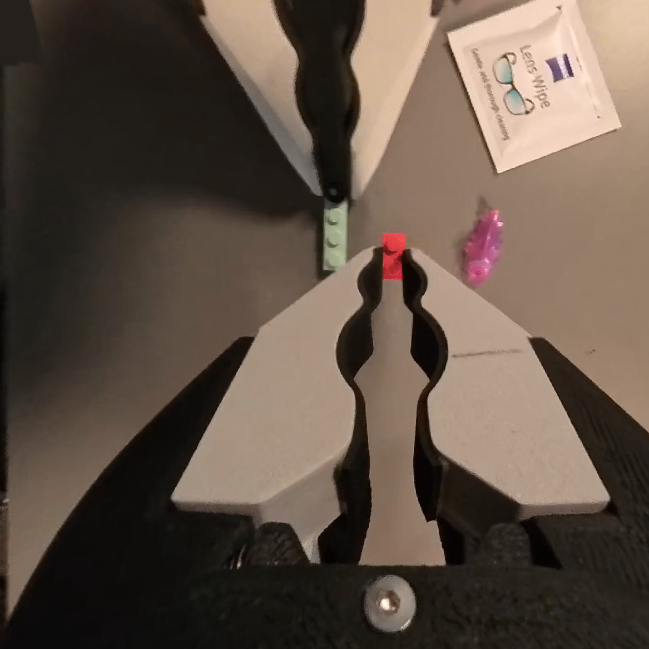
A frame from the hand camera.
Can you tell if pixel [424, 8] is closer to the camera than pixel [560, 465]? (Y/N)
=> N
What's the depth to pixel [550, 430] in mm?
=> approx. 71 mm
Let me know the depth of pixel [15, 272]. [mm]
=> approx. 190 mm
Let me know the depth of pixel [358, 282]. [mm]
=> approx. 114 mm
